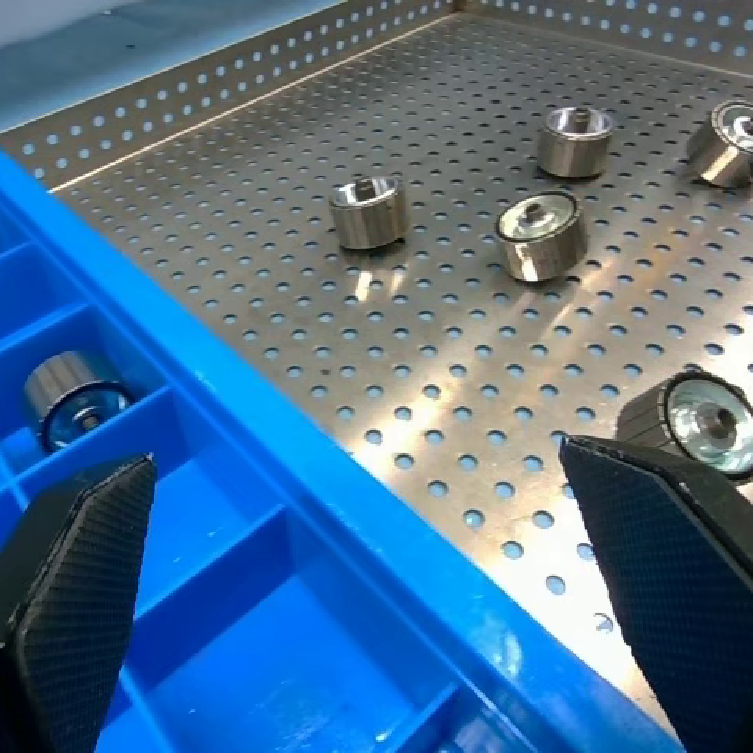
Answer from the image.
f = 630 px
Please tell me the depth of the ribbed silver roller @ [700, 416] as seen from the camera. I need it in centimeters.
21.1 centimeters

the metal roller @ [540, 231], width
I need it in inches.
1.4 inches

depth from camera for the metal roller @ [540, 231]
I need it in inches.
11.0 inches

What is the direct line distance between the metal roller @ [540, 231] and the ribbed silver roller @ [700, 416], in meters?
0.109 meters

